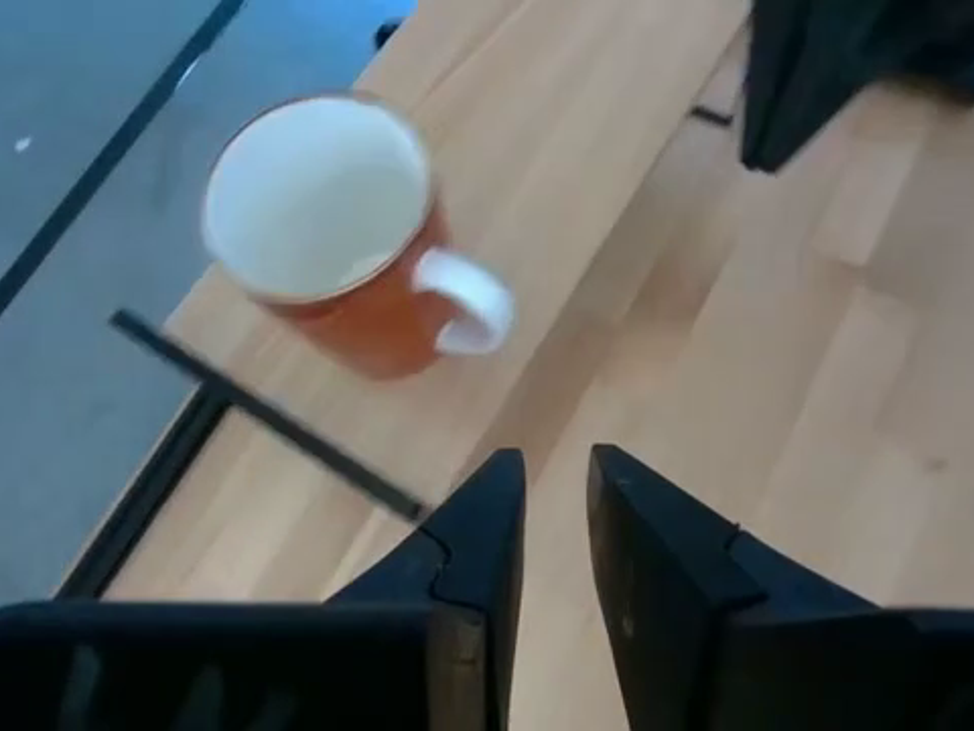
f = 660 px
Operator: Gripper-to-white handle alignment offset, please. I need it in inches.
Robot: Jog 0.9 inches left and 0.2 inches up.
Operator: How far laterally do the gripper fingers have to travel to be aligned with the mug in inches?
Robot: About 2.7 inches left, I think.
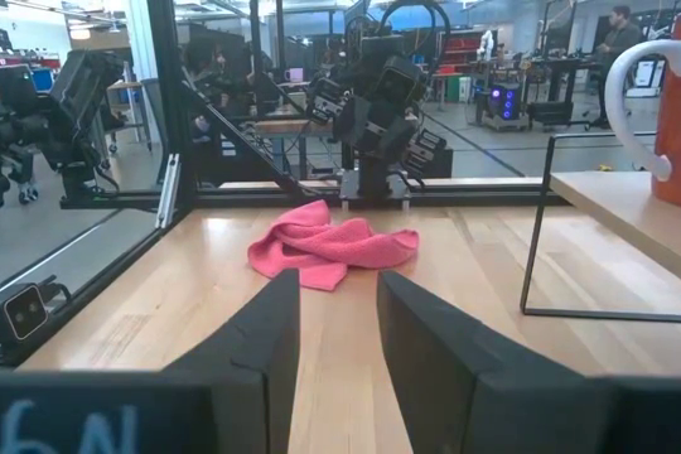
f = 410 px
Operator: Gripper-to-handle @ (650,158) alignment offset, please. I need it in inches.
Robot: Jog 9.1 inches right and 0.2 inches up.
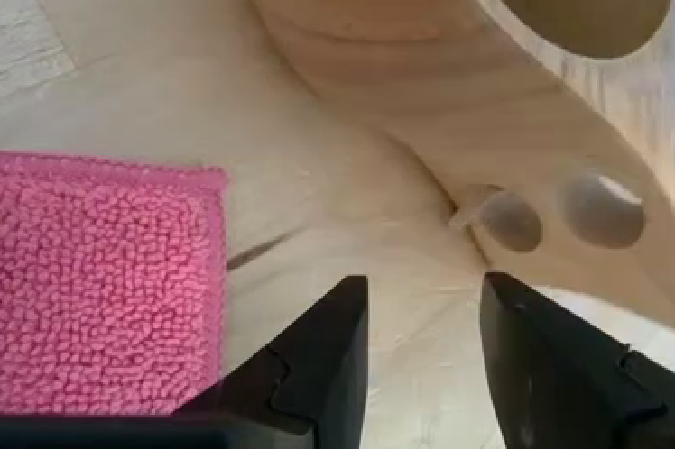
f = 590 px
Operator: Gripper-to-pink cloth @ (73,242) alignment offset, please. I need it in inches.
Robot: Jog 2.5 inches left and 0.4 inches up.
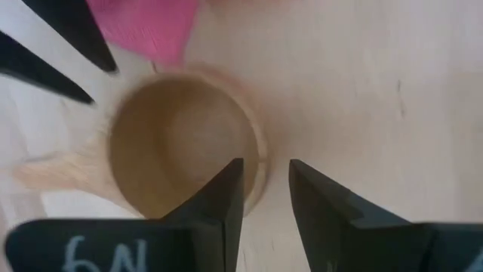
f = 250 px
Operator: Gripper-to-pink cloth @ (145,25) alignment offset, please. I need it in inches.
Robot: Jog 3.3 inches left and 2.8 inches up.
